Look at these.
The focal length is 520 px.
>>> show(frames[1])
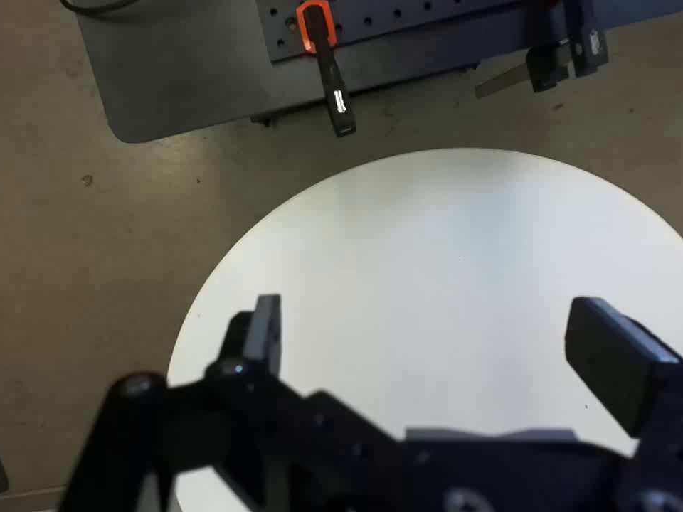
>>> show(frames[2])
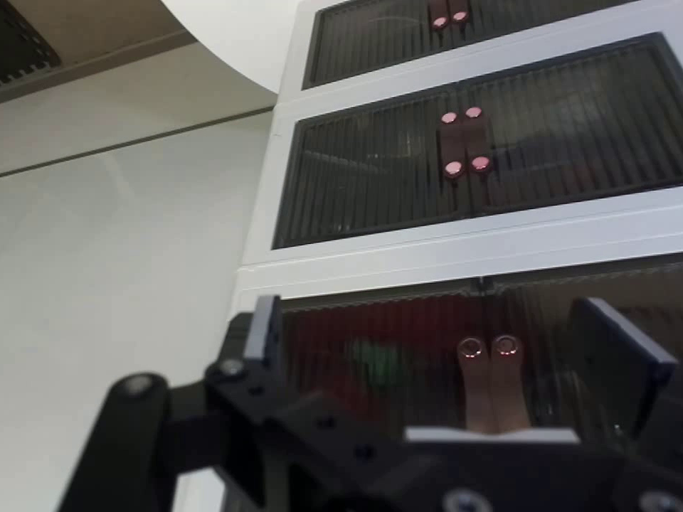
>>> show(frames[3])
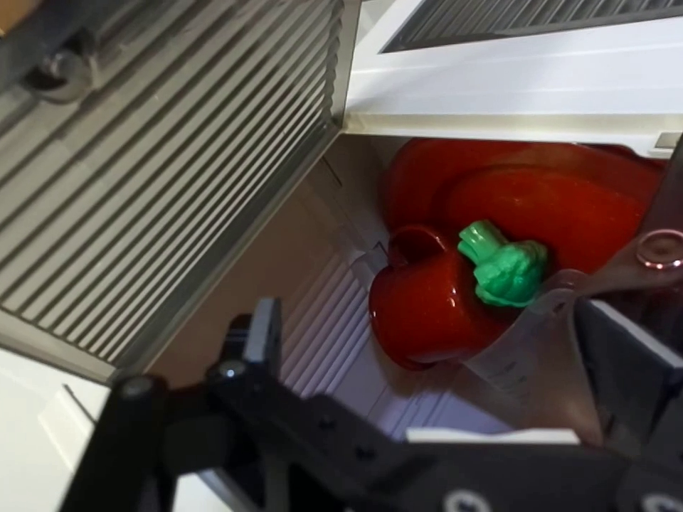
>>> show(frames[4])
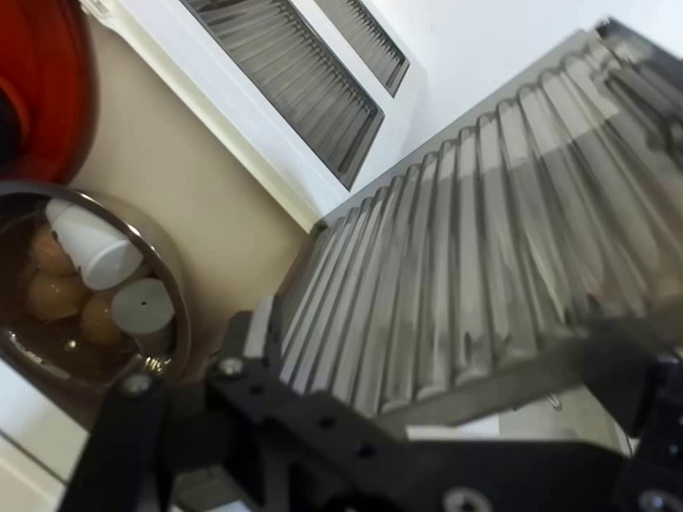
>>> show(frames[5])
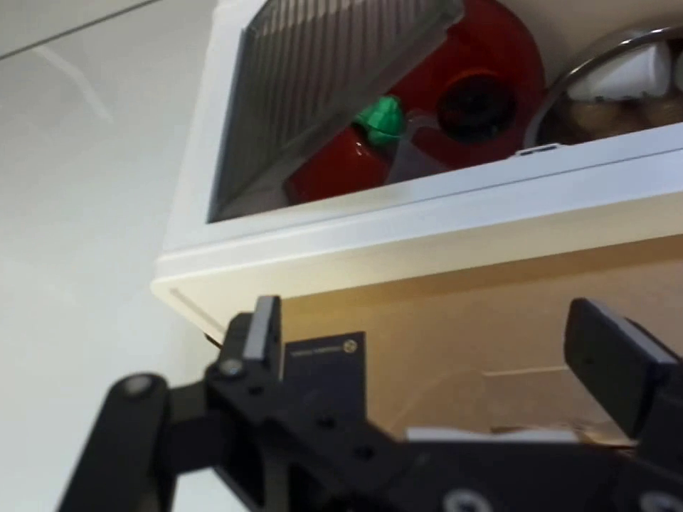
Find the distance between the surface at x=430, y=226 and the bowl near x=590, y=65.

0.260 m.

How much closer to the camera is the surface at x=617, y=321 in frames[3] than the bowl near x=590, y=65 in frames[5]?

0.280 m.

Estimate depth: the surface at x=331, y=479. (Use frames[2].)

0.083 m.

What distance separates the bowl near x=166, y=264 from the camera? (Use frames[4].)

0.352 m.

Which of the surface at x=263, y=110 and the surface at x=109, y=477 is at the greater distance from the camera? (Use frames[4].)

The surface at x=263, y=110.

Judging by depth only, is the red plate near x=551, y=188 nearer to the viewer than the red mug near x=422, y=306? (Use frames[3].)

Yes.

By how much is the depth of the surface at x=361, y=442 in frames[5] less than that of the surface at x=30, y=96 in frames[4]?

0.269 m.

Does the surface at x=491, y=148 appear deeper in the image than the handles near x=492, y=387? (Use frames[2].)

Yes.

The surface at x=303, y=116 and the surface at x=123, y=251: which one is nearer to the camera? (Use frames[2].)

The surface at x=303, y=116.

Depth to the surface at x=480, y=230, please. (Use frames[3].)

0.357 m.

